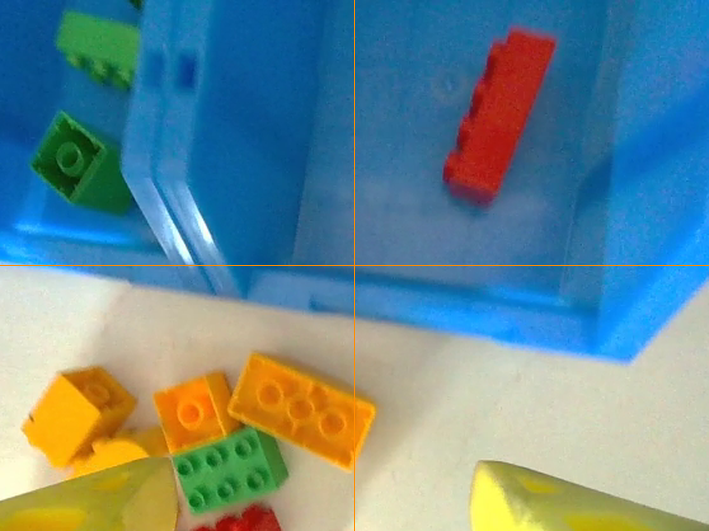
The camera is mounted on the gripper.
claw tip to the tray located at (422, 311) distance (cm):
10
